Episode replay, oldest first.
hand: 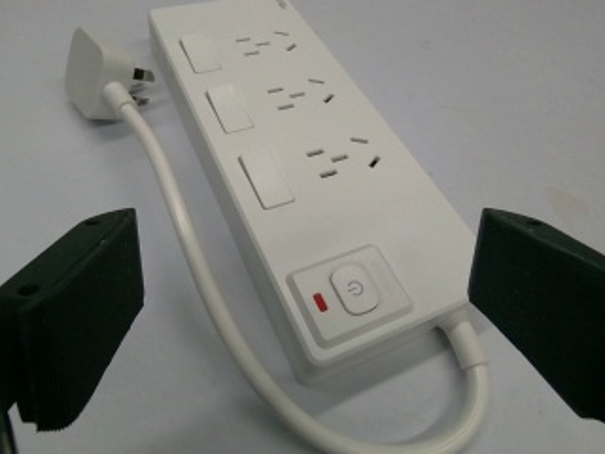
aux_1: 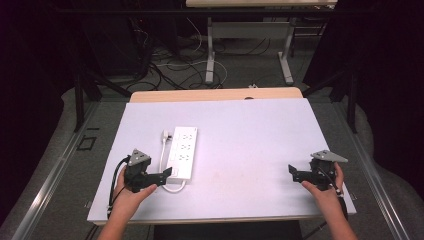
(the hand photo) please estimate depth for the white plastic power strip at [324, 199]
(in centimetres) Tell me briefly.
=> From the lens, the white plastic power strip at [324, 199] is about 16.8 cm away.
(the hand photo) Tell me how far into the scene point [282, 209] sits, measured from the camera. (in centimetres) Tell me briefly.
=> The estimated depth of point [282, 209] from the camera is 16.2 cm.
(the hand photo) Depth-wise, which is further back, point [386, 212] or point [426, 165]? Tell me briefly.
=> Ranking point [386, 212] and point [426, 165] by depth, the farther comes out as point [426, 165].
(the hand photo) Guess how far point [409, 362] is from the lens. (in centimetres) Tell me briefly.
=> The distance between the lens and point [409, 362] is 16.2 cm.
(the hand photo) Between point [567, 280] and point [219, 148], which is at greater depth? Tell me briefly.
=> Comparing how far point [567, 280] and point [219, 148] are from the camera, the farther is point [219, 148].
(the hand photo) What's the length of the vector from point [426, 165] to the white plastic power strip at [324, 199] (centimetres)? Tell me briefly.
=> Point [426, 165] and the white plastic power strip at [324, 199] are 8.1 cm apart.
